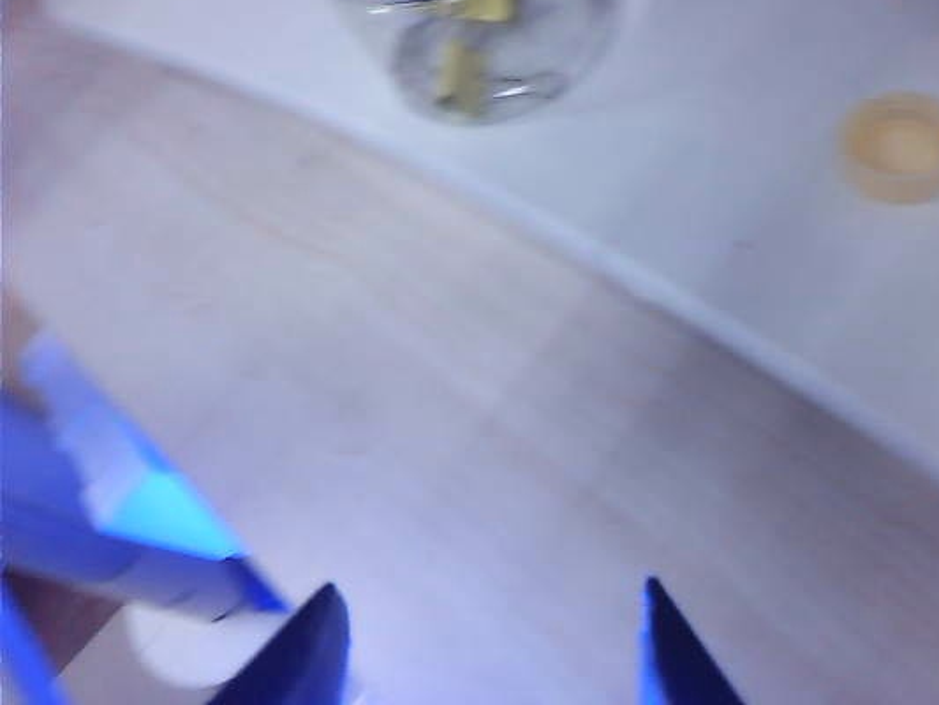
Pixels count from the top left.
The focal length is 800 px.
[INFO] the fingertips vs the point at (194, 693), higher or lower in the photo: higher
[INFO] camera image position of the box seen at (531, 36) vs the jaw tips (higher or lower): higher
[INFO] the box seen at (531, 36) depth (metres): 0.32
